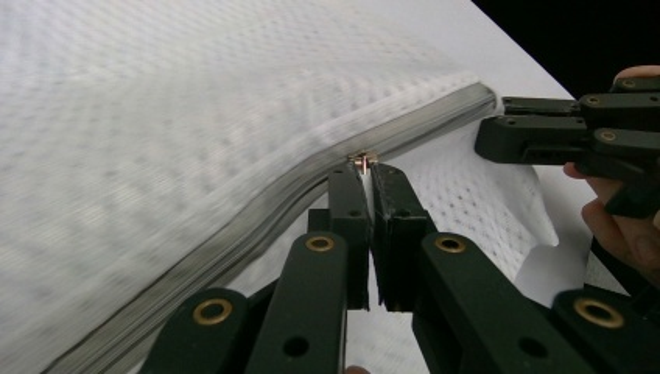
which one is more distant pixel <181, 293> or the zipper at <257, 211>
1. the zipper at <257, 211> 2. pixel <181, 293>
1
